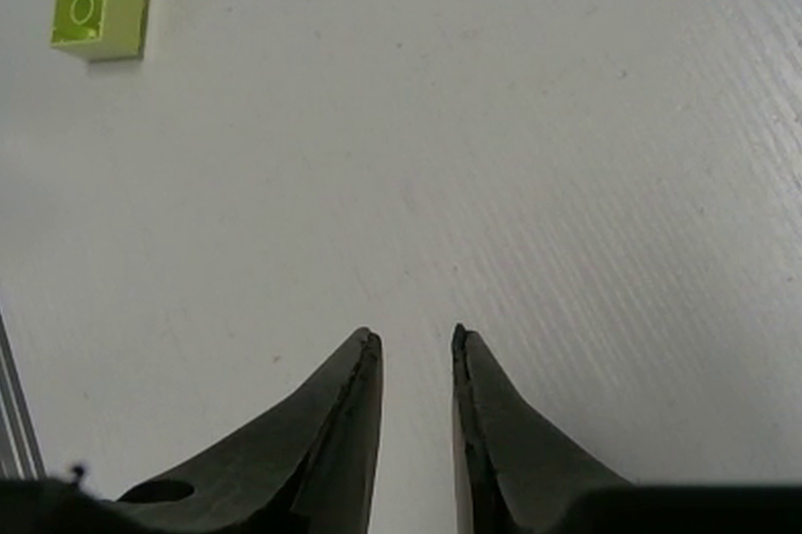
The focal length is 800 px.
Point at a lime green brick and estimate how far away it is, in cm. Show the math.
Location: (98, 15)
Edges: (55, 9), (144, 18)
Size in pixels = √((144 - 55)² + (18 - 9)²) = 89 px
Physical size ≈ 3.8 cm
Distance = focal length · physical size / size in pixels = 800 · 3.8 / 89 = 34.2 cm
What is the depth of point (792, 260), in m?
0.22
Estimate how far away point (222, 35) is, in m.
0.32
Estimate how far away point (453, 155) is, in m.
0.27
